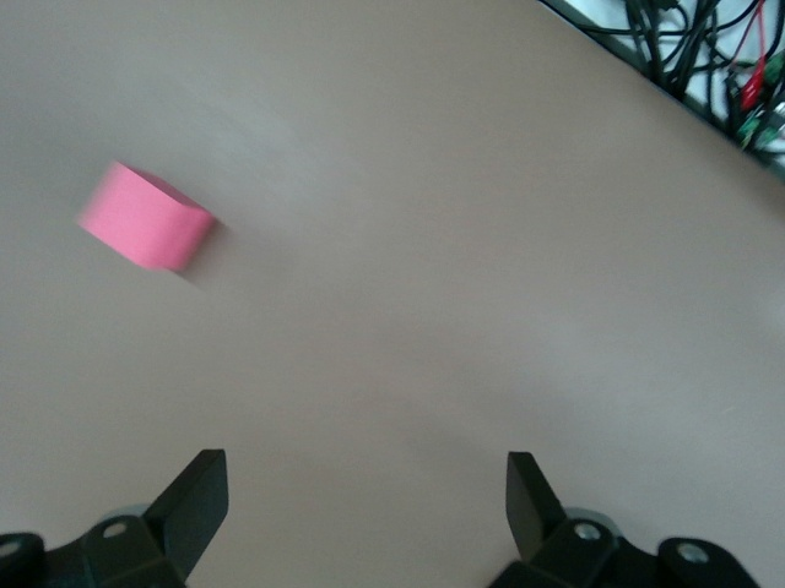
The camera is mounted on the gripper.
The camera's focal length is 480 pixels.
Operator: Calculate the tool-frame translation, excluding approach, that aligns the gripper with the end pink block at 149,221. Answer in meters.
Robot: Left by 0.186 m / up by 0.105 m
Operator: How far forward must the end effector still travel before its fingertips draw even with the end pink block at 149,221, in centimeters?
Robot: 22.0 cm
